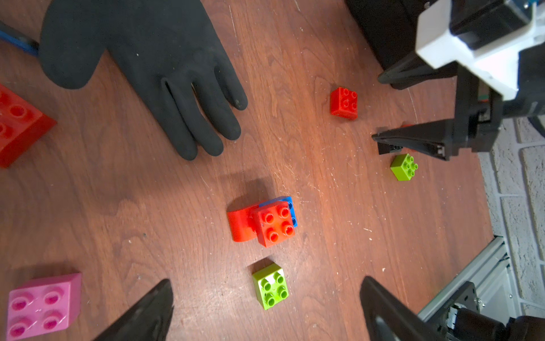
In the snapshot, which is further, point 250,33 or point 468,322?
point 468,322

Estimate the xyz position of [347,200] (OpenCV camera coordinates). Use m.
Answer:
(0.121, 0.038, 0.293)

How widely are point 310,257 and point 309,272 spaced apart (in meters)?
0.017

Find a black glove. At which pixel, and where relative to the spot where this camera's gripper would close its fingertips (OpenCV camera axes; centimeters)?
(148, 67), offset (-10.9, -14.1, 7.8)

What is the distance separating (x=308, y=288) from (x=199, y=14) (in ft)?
1.077

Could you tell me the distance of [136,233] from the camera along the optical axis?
0.587ft

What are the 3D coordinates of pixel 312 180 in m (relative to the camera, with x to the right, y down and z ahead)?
(0.062, 0.009, 0.268)

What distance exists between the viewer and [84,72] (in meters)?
0.137

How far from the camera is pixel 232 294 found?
0.213 metres

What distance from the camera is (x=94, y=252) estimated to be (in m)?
0.165

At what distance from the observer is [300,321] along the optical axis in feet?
0.808

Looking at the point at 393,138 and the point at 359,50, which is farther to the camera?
the point at 359,50

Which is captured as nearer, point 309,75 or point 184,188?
point 184,188

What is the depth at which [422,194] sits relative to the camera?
1.241 feet

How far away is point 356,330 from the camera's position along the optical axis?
11.14 inches

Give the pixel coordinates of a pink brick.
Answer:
(41, 304)

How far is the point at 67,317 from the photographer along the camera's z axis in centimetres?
14.1

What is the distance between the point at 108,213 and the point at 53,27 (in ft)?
0.433

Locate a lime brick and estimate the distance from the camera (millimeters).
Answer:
[270,286], 208 millimeters

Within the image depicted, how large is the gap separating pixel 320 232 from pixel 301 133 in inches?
5.25
